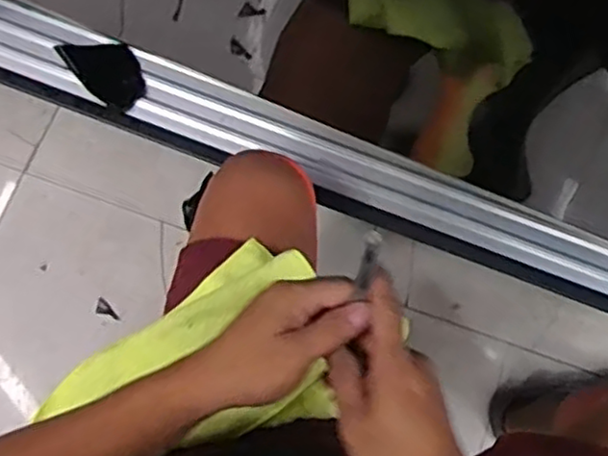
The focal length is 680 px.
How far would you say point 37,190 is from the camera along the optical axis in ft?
4.114

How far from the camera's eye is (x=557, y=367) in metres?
1.093

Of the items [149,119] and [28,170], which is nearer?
[149,119]

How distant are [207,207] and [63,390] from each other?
227mm

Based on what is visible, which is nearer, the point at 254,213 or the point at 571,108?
the point at 254,213

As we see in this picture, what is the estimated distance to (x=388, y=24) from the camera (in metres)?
0.669

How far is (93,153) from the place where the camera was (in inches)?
49.16

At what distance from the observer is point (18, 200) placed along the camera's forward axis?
1.250m

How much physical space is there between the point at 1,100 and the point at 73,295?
0.366 m

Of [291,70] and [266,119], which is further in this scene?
[266,119]

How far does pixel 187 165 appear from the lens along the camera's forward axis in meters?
1.209

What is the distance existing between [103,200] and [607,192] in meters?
0.882

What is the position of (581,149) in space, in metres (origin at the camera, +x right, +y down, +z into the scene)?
(0.487, -0.137, 1.158)

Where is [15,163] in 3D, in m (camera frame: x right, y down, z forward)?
(-0.508, -0.116, 1.263)

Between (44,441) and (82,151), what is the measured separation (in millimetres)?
873

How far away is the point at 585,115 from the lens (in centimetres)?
114.0

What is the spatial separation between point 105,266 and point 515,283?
704 mm

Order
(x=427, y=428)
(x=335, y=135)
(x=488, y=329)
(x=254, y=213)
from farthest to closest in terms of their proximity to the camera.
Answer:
(x=488, y=329) → (x=335, y=135) → (x=254, y=213) → (x=427, y=428)

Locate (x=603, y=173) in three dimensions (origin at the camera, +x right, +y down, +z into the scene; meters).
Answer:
(0.520, -0.094, 1.144)

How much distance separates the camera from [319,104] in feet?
2.426

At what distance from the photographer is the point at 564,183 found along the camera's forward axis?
46.56 inches

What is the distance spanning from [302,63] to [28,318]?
2.423ft

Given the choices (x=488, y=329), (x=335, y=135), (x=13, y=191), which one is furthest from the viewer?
(x=13, y=191)
